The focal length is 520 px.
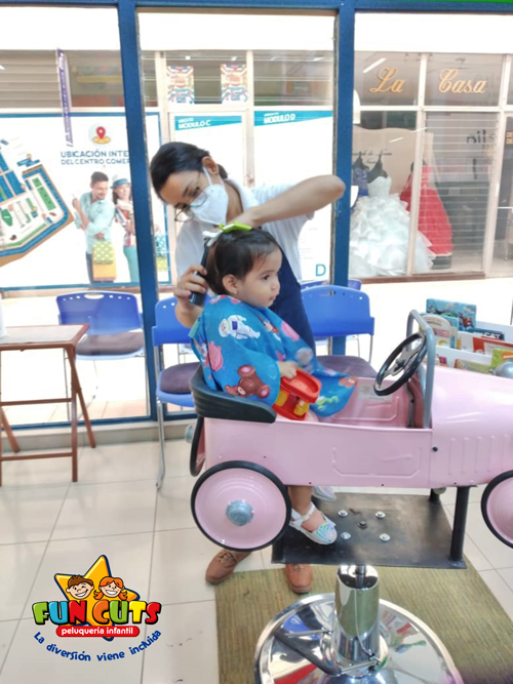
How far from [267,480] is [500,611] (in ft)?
4.27

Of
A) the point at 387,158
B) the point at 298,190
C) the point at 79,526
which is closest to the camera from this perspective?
the point at 298,190

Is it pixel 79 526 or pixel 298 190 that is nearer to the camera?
pixel 298 190

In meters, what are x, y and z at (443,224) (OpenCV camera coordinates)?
(1.37, -0.87, 3.81)

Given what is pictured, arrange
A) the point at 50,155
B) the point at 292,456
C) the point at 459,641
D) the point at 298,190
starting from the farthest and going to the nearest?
1. the point at 50,155
2. the point at 459,641
3. the point at 298,190
4. the point at 292,456

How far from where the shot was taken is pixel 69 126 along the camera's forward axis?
2779 millimetres

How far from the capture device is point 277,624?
1.76 metres

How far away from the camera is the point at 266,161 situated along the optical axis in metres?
2.98

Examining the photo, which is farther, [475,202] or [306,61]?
[475,202]

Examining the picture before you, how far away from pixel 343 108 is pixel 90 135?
1354mm

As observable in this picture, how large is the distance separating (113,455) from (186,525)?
0.81 m

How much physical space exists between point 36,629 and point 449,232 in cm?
350

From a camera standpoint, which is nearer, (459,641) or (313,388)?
(313,388)

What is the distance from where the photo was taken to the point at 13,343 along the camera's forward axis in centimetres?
250

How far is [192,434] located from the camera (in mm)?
1313

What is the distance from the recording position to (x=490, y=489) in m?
1.06

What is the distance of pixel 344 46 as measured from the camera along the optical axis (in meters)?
2.66

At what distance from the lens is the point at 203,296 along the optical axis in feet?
4.23

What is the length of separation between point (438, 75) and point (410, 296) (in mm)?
1607

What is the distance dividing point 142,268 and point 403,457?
2.13 meters

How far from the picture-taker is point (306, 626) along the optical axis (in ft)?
5.75

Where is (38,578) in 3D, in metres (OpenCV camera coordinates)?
(-0.85, 0.92, 2.02)

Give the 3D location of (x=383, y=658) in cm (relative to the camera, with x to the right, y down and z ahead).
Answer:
(39, 97, 159)
